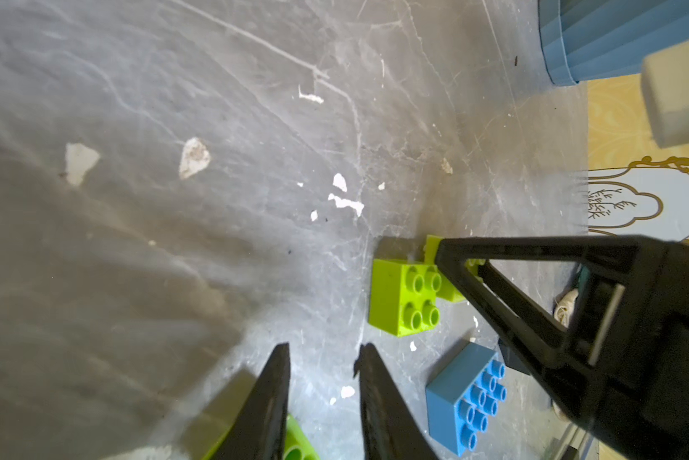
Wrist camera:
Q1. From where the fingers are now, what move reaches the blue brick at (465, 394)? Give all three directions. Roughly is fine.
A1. 9 cm to the right, 9 cm down, 4 cm forward.

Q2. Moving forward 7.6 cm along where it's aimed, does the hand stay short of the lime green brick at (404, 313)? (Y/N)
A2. N.

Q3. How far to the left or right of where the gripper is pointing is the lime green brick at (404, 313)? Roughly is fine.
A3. 4 cm to the right.

